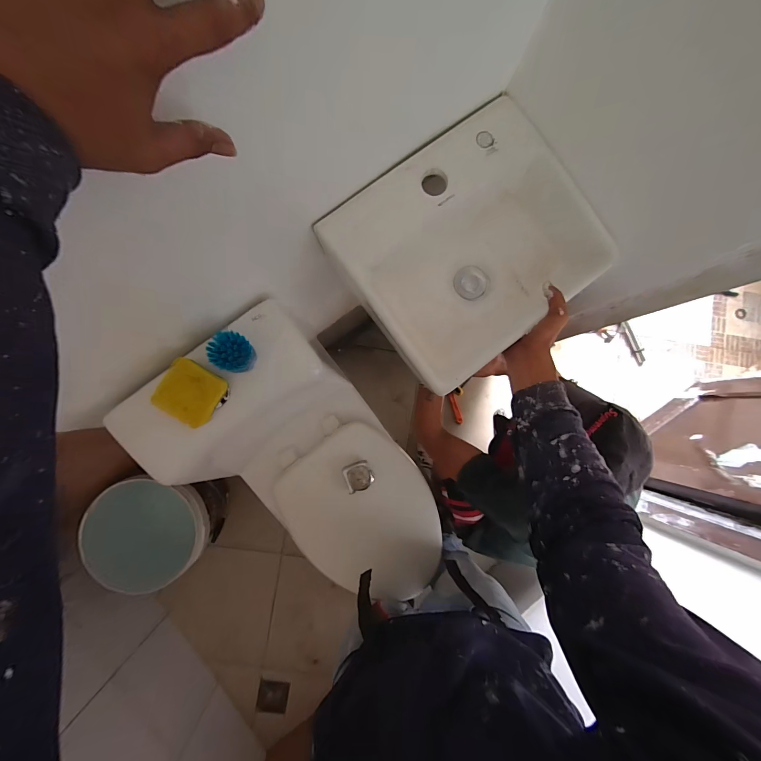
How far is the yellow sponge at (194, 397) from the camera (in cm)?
49.3
